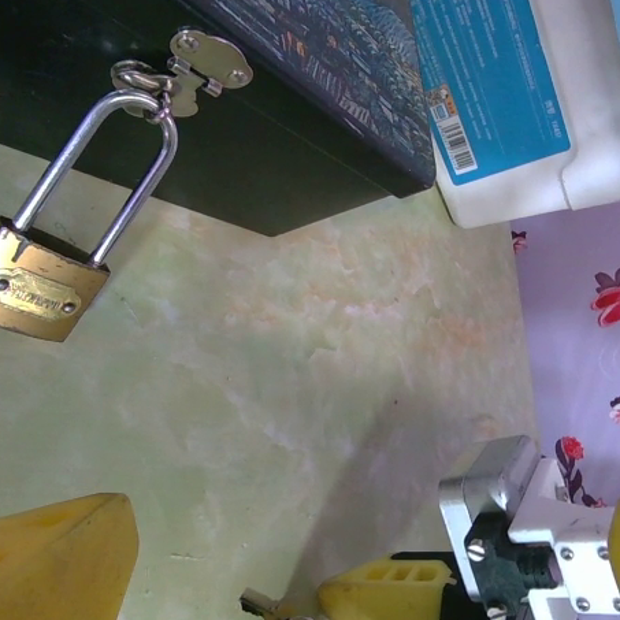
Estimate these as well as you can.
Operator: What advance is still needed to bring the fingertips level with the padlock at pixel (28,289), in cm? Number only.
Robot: 5.6
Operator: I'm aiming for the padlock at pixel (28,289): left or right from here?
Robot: left
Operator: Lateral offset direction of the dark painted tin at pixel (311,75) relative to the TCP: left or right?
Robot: left
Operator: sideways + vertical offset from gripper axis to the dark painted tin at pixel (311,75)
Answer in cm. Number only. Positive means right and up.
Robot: -1.9, 5.9
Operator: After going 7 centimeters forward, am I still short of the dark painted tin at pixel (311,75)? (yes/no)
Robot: Yes
